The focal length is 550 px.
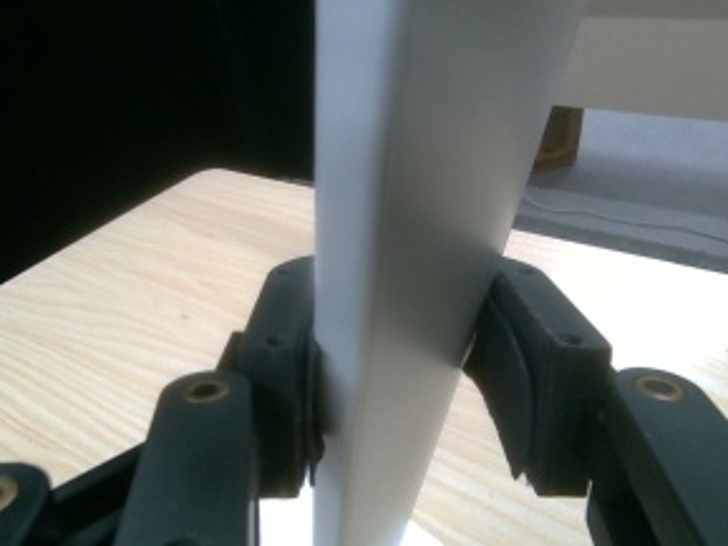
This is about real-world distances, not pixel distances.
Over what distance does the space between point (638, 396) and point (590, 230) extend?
5.377 ft

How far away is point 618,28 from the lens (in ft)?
4.308

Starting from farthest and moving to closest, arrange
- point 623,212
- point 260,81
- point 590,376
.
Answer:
point 623,212
point 260,81
point 590,376

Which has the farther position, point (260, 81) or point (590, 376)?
point (260, 81)

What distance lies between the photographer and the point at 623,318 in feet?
1.171

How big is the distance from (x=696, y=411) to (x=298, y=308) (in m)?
0.054

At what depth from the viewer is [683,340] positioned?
1.101 ft

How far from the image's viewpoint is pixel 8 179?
77.6cm

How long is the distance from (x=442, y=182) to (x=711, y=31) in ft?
4.868

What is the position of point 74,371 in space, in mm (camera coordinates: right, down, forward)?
(-197, 67, 367)

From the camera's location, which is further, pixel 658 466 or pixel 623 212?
pixel 623 212

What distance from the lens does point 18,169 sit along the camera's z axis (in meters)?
0.788

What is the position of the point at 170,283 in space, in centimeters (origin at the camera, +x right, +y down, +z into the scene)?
(-15.7, 0.8, 44.1)

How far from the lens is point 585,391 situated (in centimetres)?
7.4

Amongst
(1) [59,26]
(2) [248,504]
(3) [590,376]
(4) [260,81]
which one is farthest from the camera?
(4) [260,81]

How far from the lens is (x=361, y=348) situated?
69 millimetres

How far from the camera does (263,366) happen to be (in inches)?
2.85

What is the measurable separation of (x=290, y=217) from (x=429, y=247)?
1.470 ft

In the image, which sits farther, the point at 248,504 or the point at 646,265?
the point at 646,265

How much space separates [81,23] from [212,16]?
0.946ft

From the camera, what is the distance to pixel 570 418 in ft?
0.247

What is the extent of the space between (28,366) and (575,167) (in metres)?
1.859

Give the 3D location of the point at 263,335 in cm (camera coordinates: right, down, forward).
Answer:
(-1.4, 0.9, 7.6)
